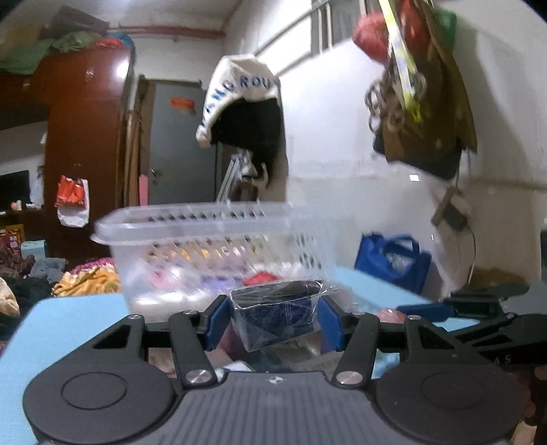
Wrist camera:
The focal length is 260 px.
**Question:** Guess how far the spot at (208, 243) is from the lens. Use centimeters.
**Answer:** 21.5 cm

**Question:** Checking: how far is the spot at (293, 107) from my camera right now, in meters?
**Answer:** 1.304 m

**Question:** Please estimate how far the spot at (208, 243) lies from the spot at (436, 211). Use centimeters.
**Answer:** 67.7 cm

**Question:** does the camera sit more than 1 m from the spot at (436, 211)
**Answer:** no

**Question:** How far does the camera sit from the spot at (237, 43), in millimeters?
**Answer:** 2043 mm

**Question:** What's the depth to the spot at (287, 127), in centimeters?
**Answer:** 138.2 cm

